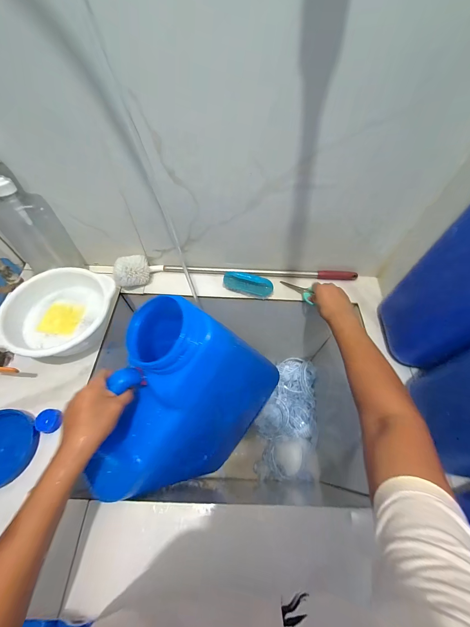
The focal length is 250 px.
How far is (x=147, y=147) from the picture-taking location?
425 millimetres

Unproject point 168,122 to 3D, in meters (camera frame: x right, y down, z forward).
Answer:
(-0.105, -0.301, 0.398)

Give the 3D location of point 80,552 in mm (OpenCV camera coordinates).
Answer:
(-231, 357, 377)

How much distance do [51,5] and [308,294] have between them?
1.994 feet

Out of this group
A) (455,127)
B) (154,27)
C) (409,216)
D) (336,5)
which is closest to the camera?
(336,5)

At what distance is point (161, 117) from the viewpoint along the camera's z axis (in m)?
0.391

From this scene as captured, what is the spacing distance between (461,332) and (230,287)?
44.1cm

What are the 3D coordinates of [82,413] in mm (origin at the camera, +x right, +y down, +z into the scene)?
(-200, 131, 330)

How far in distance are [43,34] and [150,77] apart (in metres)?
0.162

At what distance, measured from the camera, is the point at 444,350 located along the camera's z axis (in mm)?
412

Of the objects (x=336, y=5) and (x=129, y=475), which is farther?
(x=129, y=475)

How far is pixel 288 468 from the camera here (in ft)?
2.607

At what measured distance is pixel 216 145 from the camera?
0.424 meters

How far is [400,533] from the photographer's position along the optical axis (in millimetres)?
200

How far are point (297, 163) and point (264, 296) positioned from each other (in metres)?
0.284

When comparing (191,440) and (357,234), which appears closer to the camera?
(191,440)

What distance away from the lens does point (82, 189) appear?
535 mm

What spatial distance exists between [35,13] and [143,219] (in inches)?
11.84

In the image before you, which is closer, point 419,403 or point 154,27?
point 154,27

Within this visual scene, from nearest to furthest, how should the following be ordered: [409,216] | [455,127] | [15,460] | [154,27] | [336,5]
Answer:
[336,5] < [154,27] < [455,127] < [15,460] < [409,216]

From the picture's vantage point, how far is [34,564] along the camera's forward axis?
0.896 feet

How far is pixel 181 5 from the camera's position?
0.317 meters

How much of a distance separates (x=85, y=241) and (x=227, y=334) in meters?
0.450
